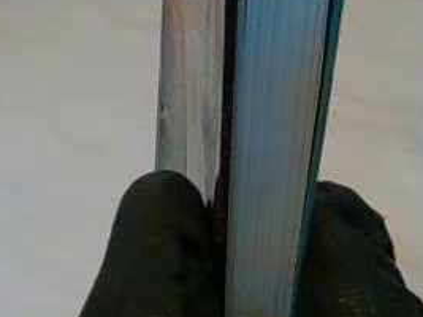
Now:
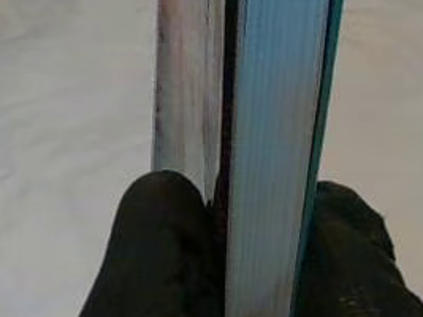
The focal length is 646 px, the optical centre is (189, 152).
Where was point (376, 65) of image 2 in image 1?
[149, 39]
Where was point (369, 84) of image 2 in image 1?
[144, 54]
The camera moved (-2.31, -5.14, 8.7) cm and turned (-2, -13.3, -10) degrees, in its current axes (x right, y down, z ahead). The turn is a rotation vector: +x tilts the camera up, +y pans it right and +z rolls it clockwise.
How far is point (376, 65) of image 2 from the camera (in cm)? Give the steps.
Same point in image 1: (149, 39)
Lens distortion: small
Without the rotation = (149, 39) rotated by (2, 13.3, 10) degrees = (323, 22)
Parallax in x = 323 - 376 = -53 px
Pixels from centre = 323 - 189 = 134 px
Depth = (focal length · move right - pixels from centre · move ahead) / parallax = (646 · (-2.31) - 134 · 8.7) / (-53) = (-1492.26 - 1165.8) / (-53) = -2658.06 / (-53) = 50.2 cm
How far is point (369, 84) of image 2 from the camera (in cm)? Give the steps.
Same point in image 1: (144, 54)
Lens distortion: small
Without the rotation = (144, 54) rotated by (2, 13.3, 10) degrees = (315, 36)
Parallax in x = 315 - 369 = -54 px
Pixels from centre = 315 - 189 = 126 px
Depth = (focal length · move right - pixels from centre · move ahead) / parallax = (646 · (-2.31) - 126 · 8.7) / (-54) = (-1492.26 - 1096.2) / (-54) = -2588.46 / (-54) = 47.9 cm
